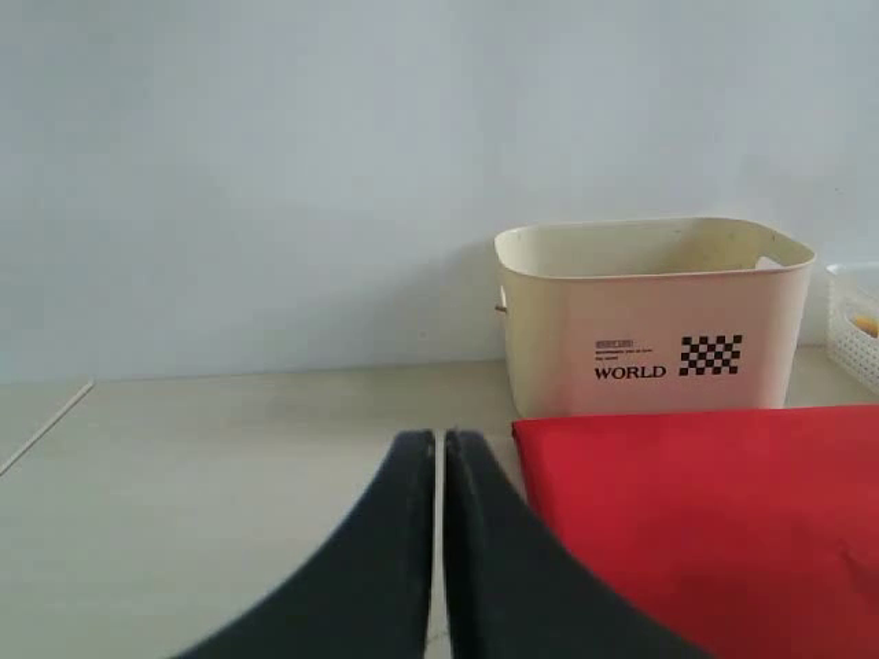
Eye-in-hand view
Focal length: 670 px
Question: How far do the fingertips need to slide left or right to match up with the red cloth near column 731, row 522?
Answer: Seen from the wrist camera, the red cloth near column 731, row 522 is offset from the fingertips by 18.5 centimetres to the right.

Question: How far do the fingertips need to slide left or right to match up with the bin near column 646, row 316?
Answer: Seen from the wrist camera, the bin near column 646, row 316 is offset from the fingertips by 16.2 centimetres to the right.

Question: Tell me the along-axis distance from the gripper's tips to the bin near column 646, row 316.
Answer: The along-axis distance from the fingertips to the bin near column 646, row 316 works out to 38.9 centimetres.

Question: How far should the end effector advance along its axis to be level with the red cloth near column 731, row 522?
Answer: The axial distance from the jaws to the red cloth near column 731, row 522 is 25.4 centimetres.

